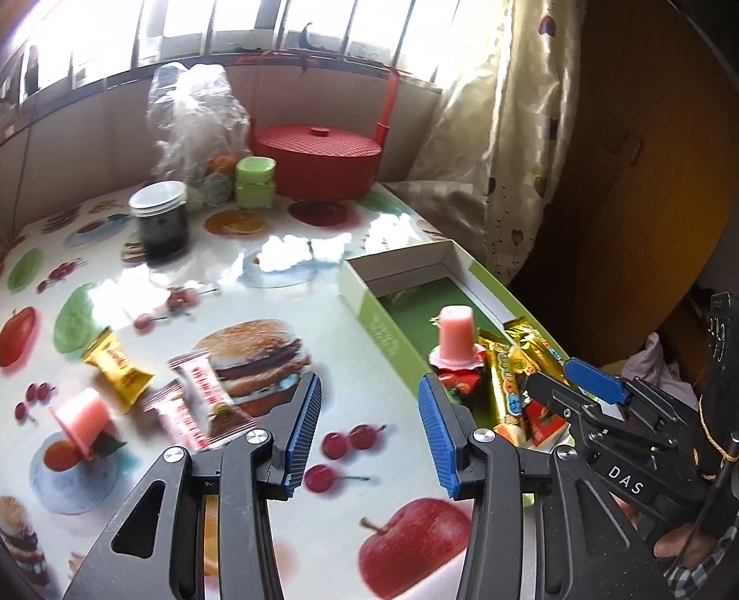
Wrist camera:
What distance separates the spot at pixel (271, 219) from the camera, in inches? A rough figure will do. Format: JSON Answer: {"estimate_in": 13}
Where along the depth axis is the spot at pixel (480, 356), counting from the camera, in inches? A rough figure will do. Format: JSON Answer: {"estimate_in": 9}
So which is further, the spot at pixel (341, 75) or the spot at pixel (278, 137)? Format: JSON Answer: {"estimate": "spot at pixel (341, 75)"}
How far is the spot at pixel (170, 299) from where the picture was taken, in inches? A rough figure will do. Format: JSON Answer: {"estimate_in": 9}
